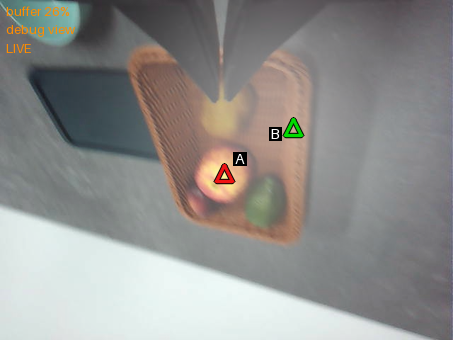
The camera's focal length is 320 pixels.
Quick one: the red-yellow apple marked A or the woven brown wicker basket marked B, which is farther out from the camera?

the red-yellow apple

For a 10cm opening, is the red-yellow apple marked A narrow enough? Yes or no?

yes

